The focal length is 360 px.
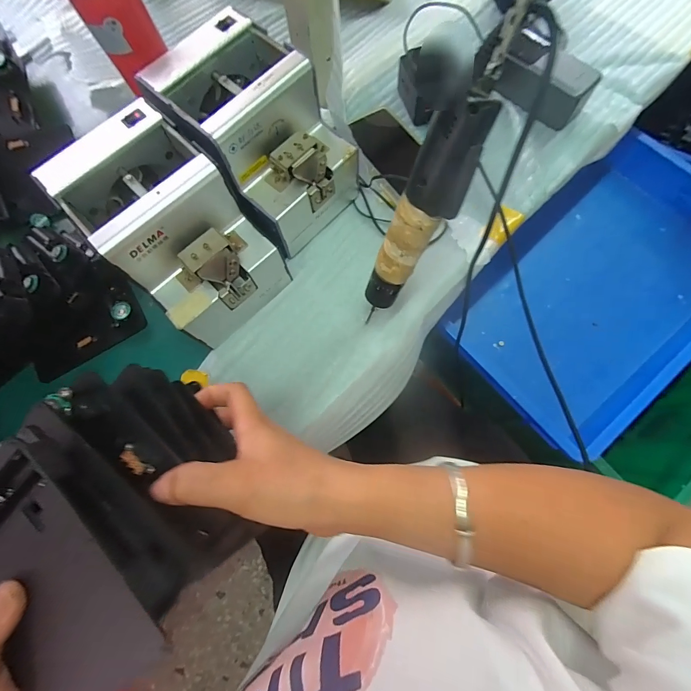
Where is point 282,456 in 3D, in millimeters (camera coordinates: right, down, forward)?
(-41, 72, 229)

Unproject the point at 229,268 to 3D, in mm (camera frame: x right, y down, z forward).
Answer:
(-112, -74, 343)

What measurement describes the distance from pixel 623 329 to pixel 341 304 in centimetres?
54.3

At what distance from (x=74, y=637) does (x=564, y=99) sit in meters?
0.70

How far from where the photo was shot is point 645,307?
2.087 feet

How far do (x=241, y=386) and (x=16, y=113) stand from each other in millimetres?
514

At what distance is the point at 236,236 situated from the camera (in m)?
0.36

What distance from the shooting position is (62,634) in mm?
221

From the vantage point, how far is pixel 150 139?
329 mm

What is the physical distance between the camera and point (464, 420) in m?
0.84

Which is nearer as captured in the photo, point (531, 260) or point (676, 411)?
point (531, 260)

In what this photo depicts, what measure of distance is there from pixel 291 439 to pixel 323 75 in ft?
1.40

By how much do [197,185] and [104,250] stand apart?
94mm

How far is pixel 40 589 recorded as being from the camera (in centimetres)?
20.9

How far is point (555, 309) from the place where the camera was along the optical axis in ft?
2.15

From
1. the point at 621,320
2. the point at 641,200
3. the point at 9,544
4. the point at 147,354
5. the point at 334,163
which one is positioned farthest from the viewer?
the point at 641,200

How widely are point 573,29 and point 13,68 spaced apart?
767 mm

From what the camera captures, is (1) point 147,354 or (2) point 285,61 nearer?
(2) point 285,61

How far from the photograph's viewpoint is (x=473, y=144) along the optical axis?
0.785ft

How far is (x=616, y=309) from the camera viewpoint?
640mm

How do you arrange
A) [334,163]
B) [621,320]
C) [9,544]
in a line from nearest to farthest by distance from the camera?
[9,544] → [334,163] → [621,320]

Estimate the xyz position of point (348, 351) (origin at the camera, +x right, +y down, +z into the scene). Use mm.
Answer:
(4, 7, 402)

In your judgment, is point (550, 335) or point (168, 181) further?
point (550, 335)
